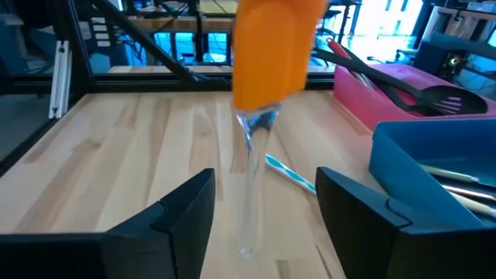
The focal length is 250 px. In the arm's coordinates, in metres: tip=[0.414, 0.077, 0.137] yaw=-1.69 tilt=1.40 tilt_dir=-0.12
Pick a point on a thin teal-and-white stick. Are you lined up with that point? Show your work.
Thin teal-and-white stick: pixel (291, 172)
Going straight down, the gripper lands at: (271, 180)
Gap right in the image ≈ 0.046 m
Gap up in the image ≈ 0.180 m
Image right, in the arm's axes = (cos(yaw), sin(yaw)) = (cos(-1.69), sin(-1.69)) = (-0.119, -0.993)
Image up, in the arm's axes = (-sin(yaw), cos(yaw)) = (0.993, -0.119)
Move = gap right × image right + gap up × image up = 0.046 × (-0.119, -0.993) + 0.180 × (0.993, -0.119) = (0.173, -0.067) m
New position = tip + move = (0.414, 0.077) + (0.173, -0.067) = (0.587, 0.010) m
Distance to move = √(0.173² + (-0.067)²) = 0.186 m
Lined up (within 0.02 m)? 0.186 ≥ 0.02, so no
